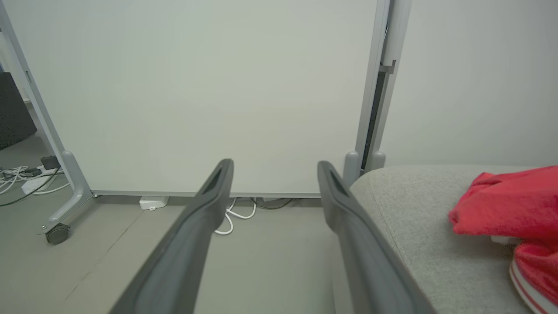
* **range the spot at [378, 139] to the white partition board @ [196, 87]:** 548 millimetres.
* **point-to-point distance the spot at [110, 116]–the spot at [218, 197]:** 756 millimetres.
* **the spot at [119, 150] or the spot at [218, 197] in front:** The spot at [218, 197].
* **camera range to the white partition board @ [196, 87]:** 590 millimetres.
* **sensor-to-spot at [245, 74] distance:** 569 millimetres.
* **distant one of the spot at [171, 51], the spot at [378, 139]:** The spot at [378, 139].
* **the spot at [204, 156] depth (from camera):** 695 millimetres.
